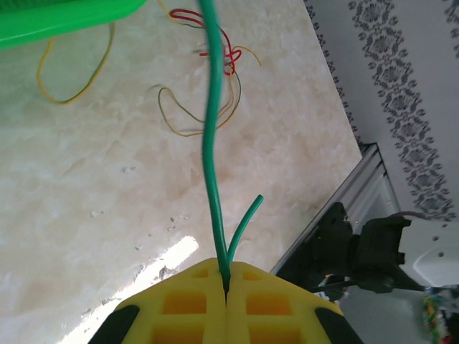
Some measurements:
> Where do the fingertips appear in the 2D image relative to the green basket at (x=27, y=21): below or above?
below
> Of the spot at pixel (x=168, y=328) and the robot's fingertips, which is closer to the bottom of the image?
the spot at pixel (x=168, y=328)
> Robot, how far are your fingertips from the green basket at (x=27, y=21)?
about 17.6 cm
